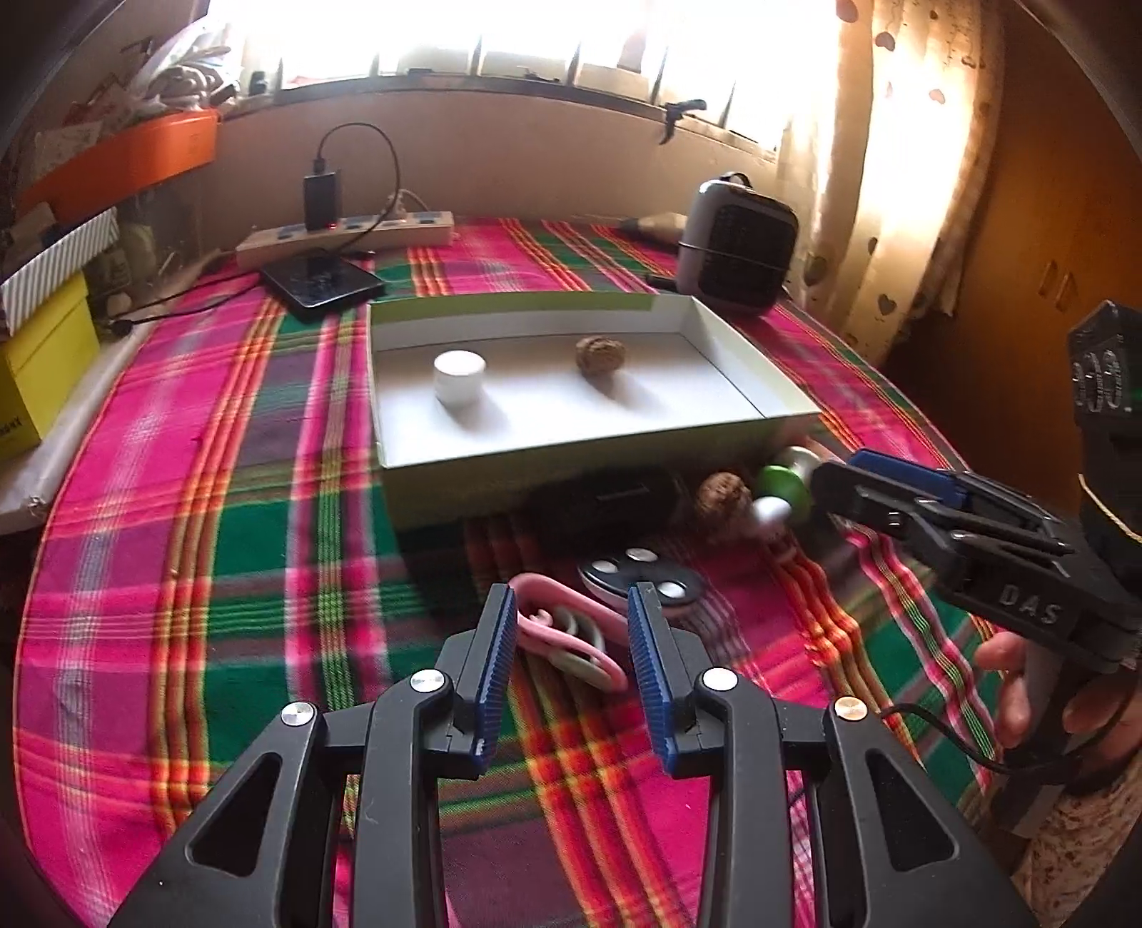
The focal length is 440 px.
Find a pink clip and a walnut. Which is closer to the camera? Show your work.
Pink clip: at (541, 597), depth ≈ 14.4 cm
Walnut: at (597, 355), depth ≈ 25.2 cm
Depths: 14.4 < 25.2
Closer: pink clip
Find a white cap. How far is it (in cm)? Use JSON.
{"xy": [457, 372], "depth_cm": 21.5}
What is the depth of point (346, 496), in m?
0.18
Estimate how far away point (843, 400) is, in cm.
33.4
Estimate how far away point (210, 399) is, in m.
0.20
